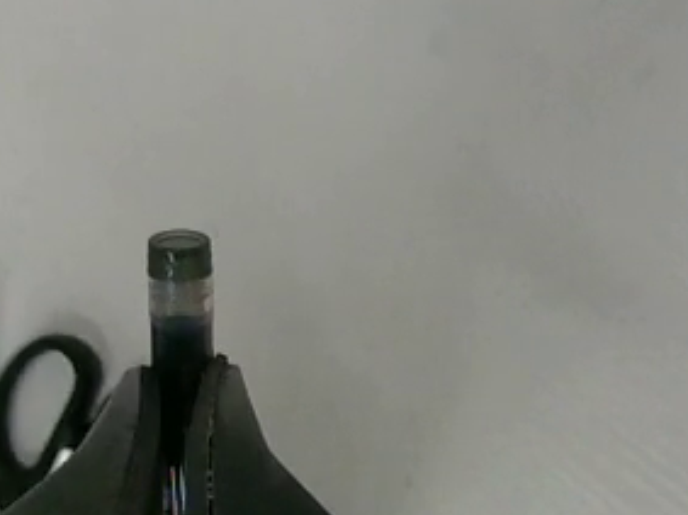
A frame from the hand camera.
[request] Find the distance between the surface at (x=650, y=3) and the camera. Answer in centimetres. Answer in JSON.
[reply] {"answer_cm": 21.1}
[request] Which is further into the scene, the surface at (x=100, y=98) or the surface at (x=621, y=103)? Answer in JSON.
[reply] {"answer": "surface at (x=100, y=98)"}
[request] How far is the surface at (x=83, y=453) from me, looking through this camera, in centimetres? Answer in JSON.
[reply] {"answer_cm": 10.3}
